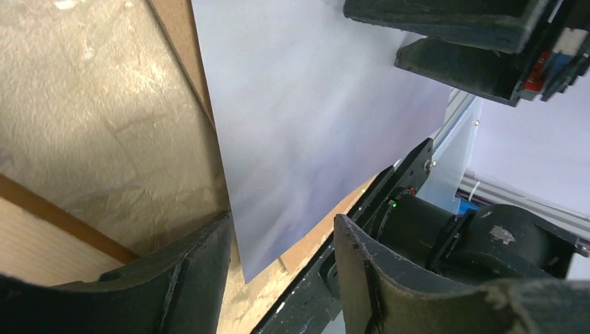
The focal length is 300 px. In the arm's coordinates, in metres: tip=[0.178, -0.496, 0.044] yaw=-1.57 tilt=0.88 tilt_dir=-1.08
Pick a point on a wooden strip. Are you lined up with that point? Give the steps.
Wooden strip: at (15, 193)
Spot straight below the gripper: (254, 201)
Gap right in the image ≈ -0.086 m
Gap up in the image ≈ 0.045 m
Image right, in the arm's axes = (cos(yaw), sin(yaw)) = (cos(-1.57), sin(-1.57)) = (0.001, -1.000)
Image up, in the arm's axes = (-sin(yaw), cos(yaw)) = (1.000, 0.001)
Move = gap right · image right + gap up · image up = -0.086 · (0.001, -1.000) + 0.045 · (1.000, 0.001) = (0.045, 0.086) m
Target = tip + move = (0.178, -0.496) + (0.045, 0.086) = (0.223, -0.410) m
Distance to move = √(0.045² + 0.086²) = 0.097 m
Lined up (within 0.02 m)? 0.097 ≥ 0.02, so no
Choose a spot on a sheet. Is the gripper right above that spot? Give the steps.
Sheet: at (324, 114)
Spot straight below the gripper: (254, 201)
Gap right in the image ≈ 0.054 m
Gap up in the image ≈ 0.037 m
Image right, in the arm's axes = (cos(yaw), sin(yaw)) = (cos(-1.57), sin(-1.57)) = (0.001, -1.000)
Image up, in the arm's axes = (-sin(yaw), cos(yaw)) = (1.000, 0.001)
Move = gap right · image right + gap up · image up = 0.054 · (0.001, -1.000) + 0.037 · (1.000, 0.001) = (0.037, -0.054) m
Target = tip + move = (0.178, -0.496) + (0.037, -0.054) = (0.215, -0.550) m
Distance to move = √(0.037² + (-0.054)²) = 0.065 m
Lined up (within 0.02 m)? 0.065 ≥ 0.02, so no
